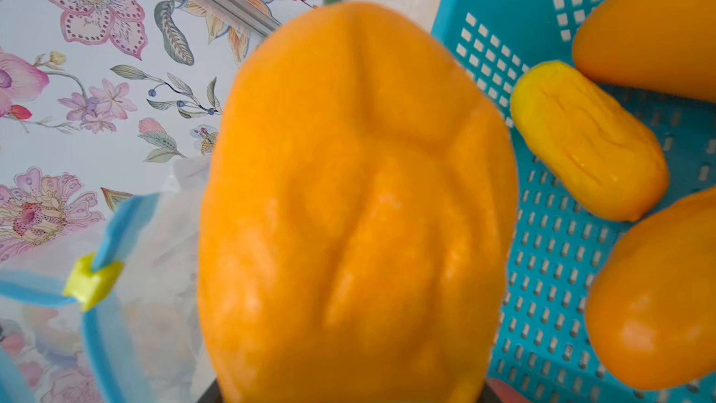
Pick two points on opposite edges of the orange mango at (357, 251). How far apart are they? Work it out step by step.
Real span ≈ 6.5 cm
Endpoints: (199, 243), (507, 259)
Apparent span = √((507 - 199)² + (259 - 243)²) = 308 px
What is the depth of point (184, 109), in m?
0.611
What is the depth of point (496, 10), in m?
0.212
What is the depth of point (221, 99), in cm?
65.4
